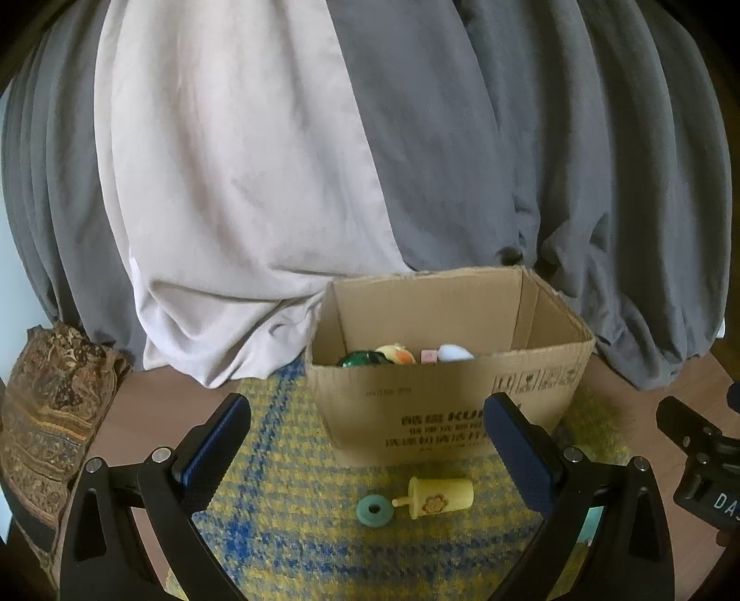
Which of these two is further from the camera: point x=298, y=244, point x=220, y=530?
=> point x=298, y=244
Which of these two is further from the camera: point x=554, y=270, point x=462, y=544?
=> point x=554, y=270
Which of these two is further from the camera: the box near x=444, y=398, point x=497, y=227?
=> point x=497, y=227
Which of these two is further from the camera: point x=325, y=540, point x=601, y=227?
=> point x=601, y=227
